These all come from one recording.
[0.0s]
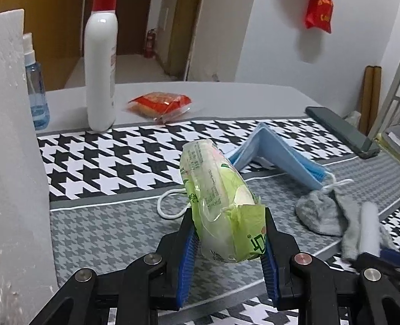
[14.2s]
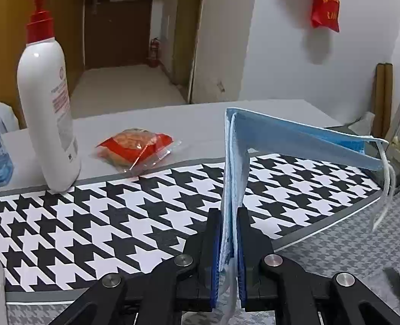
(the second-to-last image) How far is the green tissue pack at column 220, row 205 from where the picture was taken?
Close to 10.4 centimetres.

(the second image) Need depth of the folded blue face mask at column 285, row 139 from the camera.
Around 12.0 centimetres.

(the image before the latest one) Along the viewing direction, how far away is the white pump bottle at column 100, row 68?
Approximately 23.1 centimetres.

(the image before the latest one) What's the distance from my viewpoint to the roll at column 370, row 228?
18.3 centimetres.

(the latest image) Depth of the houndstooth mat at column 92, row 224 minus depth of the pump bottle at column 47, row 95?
It's 3.0 centimetres deeper.

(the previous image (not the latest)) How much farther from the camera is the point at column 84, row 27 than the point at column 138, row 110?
Approximately 249.8 centimetres.

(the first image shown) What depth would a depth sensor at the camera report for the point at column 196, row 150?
I'd say 12.8 centimetres.

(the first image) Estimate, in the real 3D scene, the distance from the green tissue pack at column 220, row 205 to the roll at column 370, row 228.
I get 18.3 centimetres.

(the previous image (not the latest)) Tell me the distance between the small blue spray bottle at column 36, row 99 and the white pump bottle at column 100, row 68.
Roughly 11.4 centimetres in a straight line.

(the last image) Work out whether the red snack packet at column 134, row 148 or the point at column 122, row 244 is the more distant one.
The red snack packet at column 134, row 148 lies farther out.

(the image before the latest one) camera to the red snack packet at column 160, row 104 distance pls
It's roughly 31.5 centimetres from the lens.

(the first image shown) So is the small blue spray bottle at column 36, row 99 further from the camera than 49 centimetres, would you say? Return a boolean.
False

